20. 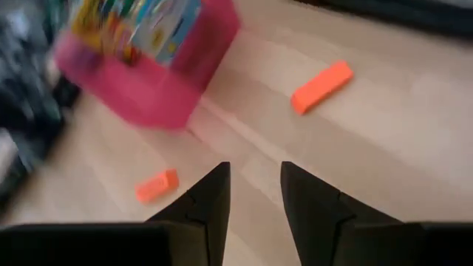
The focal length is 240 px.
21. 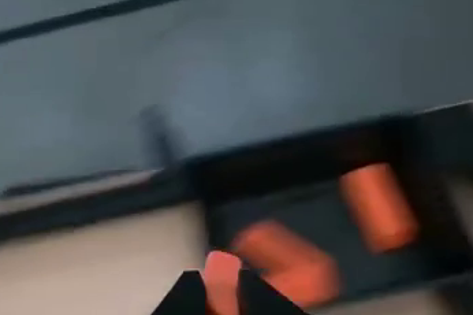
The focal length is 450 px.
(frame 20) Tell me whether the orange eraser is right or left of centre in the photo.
right
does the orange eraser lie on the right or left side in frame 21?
right
